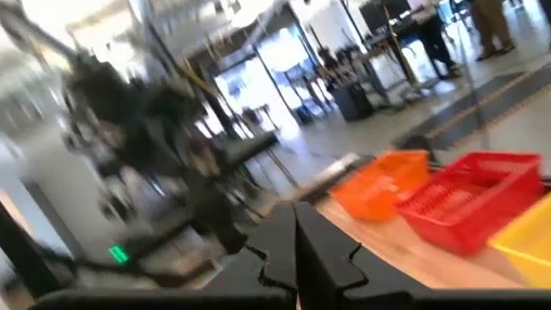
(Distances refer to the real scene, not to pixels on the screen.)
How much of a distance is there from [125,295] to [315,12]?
15.274ft

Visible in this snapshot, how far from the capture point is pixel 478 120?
2.604 metres

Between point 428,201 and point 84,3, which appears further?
point 84,3

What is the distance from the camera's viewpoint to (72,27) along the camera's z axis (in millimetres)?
3676

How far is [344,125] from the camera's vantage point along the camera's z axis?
14.750 ft

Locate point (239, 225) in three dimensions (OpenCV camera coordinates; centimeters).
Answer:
(-8.2, 15.9, 78.6)

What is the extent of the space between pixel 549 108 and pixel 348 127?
2.220m

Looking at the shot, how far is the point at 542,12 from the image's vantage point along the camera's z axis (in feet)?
10.722

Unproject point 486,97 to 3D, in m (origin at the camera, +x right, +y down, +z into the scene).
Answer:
(1.730, -0.476, 2.935)

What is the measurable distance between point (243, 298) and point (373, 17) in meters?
4.492

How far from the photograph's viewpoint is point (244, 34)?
4.415 metres

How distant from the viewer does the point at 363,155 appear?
0.905m

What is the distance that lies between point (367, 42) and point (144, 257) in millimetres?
3800

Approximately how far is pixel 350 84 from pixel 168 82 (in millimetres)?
4151

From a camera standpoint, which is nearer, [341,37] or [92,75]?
[92,75]

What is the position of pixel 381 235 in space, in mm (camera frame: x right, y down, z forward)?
(162, 124, 546)

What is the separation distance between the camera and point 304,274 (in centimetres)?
8.5

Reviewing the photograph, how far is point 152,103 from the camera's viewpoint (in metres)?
0.403

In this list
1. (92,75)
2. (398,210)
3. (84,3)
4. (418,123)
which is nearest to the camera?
(92,75)

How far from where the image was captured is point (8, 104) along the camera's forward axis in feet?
12.315

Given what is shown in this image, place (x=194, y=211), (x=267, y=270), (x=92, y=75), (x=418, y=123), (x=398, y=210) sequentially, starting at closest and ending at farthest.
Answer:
(x=267, y=270) → (x=92, y=75) → (x=398, y=210) → (x=194, y=211) → (x=418, y=123)

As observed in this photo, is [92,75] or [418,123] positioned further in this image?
[418,123]

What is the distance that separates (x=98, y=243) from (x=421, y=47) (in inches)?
171.36
